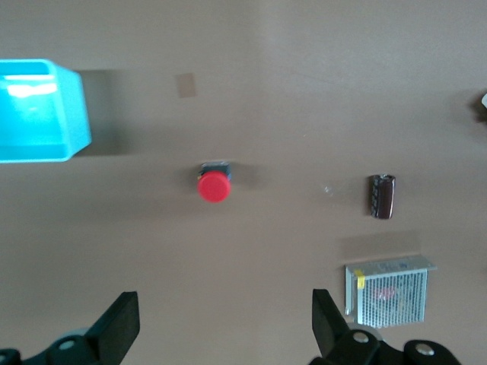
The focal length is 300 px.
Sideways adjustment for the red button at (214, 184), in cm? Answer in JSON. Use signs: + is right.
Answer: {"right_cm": -2.8}
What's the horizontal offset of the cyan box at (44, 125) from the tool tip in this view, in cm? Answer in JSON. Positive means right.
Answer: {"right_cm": -26.0}
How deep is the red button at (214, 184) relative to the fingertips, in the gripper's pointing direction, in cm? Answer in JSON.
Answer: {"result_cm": 19.2}
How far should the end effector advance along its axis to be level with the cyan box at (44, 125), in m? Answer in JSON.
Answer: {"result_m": 0.238}
